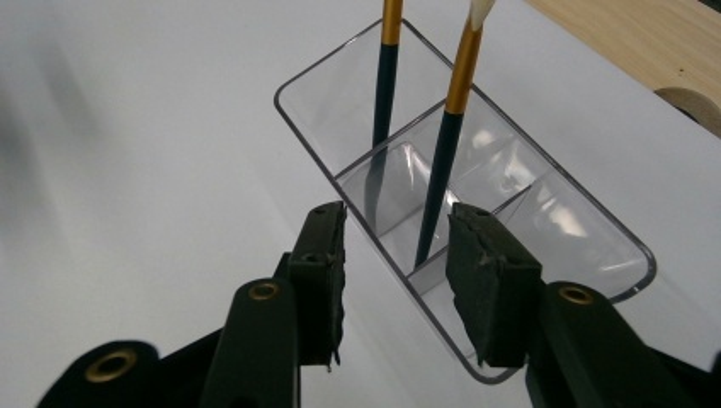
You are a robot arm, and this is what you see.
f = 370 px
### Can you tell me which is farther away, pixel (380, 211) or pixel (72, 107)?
Looks like pixel (72, 107).

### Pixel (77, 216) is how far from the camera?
That's 27 cm.

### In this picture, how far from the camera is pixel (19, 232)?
About 28 cm from the camera.

